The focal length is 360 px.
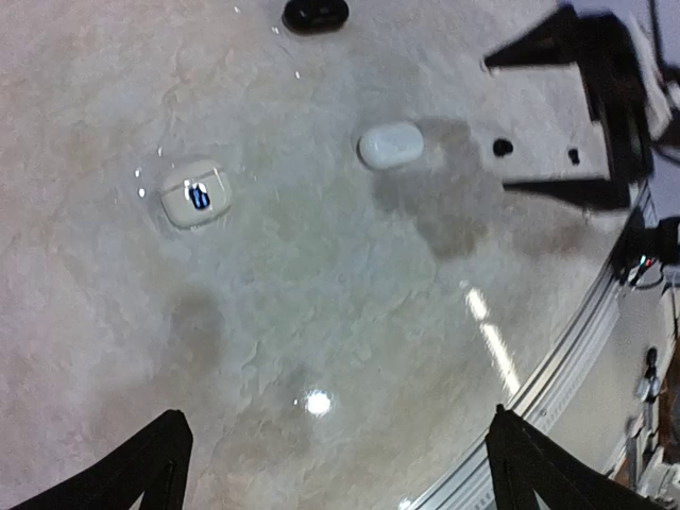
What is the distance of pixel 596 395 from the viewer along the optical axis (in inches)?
19.89

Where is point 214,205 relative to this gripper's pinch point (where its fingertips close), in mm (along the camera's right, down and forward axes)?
(-91, -85, 162)

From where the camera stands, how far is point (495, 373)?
390mm

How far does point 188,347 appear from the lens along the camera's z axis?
263 millimetres

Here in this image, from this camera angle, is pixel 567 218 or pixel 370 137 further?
pixel 567 218

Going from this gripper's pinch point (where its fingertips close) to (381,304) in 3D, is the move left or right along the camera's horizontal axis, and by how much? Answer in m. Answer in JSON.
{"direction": "right", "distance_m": 0.041}

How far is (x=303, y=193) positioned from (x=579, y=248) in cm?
43.8

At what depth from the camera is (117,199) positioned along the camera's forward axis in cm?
24.4

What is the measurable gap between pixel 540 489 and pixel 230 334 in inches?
9.81

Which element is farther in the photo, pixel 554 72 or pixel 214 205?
pixel 554 72

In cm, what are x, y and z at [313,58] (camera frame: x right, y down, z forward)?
(-2.2, -18.1, 31.0)

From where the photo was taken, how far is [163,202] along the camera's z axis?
0.24m

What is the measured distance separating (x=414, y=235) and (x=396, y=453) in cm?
22.7

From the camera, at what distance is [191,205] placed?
0.808ft

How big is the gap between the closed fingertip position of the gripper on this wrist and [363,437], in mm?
263

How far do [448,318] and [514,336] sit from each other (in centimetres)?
11.8

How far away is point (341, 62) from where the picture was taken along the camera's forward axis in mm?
322

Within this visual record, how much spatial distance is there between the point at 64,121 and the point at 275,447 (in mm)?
332

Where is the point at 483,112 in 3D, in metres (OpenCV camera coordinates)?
(0.179, -0.168, 0.394)

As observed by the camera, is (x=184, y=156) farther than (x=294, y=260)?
No

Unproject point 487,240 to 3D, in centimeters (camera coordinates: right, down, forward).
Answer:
(17.0, -1.0, 38.6)

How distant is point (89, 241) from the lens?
234mm

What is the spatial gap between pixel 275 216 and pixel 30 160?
8.55 inches

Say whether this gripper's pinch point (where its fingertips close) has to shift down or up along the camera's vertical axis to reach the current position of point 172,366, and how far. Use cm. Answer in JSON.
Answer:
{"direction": "down", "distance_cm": 3.9}

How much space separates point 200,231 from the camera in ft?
0.88
